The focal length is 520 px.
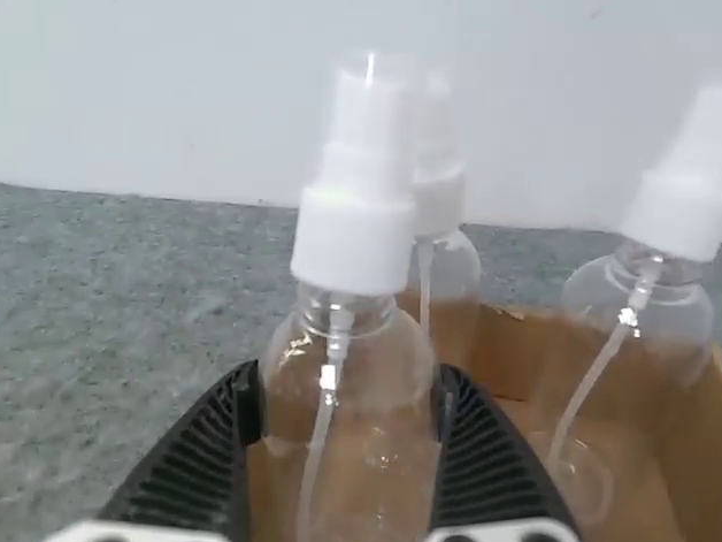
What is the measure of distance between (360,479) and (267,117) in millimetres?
271

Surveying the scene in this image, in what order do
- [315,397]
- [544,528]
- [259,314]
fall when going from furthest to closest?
[259,314] → [315,397] → [544,528]

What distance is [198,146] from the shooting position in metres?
0.363

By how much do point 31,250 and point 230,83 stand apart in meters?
0.165

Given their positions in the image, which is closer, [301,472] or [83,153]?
[301,472]

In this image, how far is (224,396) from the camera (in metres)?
0.114

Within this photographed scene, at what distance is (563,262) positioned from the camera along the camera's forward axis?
348 mm

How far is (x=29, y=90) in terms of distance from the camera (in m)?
0.353

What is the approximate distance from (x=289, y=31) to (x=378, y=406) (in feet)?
0.867

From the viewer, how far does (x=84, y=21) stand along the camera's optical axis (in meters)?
0.317

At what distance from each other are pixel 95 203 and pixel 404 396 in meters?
0.330

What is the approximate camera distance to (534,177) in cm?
34.9

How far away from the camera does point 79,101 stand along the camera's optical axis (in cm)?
35.5

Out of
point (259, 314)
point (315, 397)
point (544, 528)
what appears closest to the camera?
point (544, 528)

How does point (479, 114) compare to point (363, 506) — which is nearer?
point (363, 506)

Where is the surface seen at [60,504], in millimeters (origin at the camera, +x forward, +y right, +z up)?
(201, -115, -90)

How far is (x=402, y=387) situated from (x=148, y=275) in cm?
24.3

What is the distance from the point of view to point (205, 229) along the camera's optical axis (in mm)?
356

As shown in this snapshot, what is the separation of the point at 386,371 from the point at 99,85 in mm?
321

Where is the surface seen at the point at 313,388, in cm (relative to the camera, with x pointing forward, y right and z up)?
(11.8, -1.1, -2.7)

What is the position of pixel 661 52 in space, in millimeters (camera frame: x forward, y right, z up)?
(293, 172, 125)

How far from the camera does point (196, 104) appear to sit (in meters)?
0.343

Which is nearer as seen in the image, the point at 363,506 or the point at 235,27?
the point at 363,506
